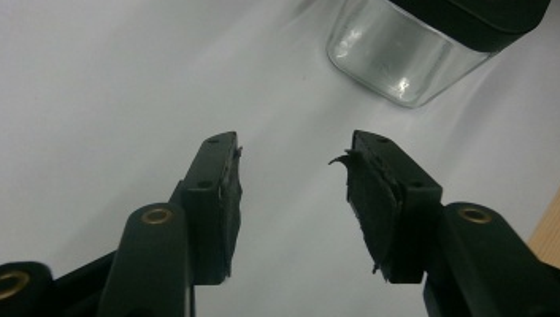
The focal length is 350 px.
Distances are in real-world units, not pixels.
The spot at pixel <164, 292> and the spot at pixel <184, 56> are 17.2 centimetres apart.
The spot at pixel <140, 267> and the spot at pixel <202, 297> are 12.1 centimetres apart.
The spot at pixel <498, 248> and the spot at pixel <84, 100> are 19.7 centimetres apart.
The spot at pixel <184, 56> lies at roughly 20.2 centimetres from the camera.
The range offset of the spot at pixel <84, 100> beyond the spot at pixel <205, 278> is 10.3 centimetres.
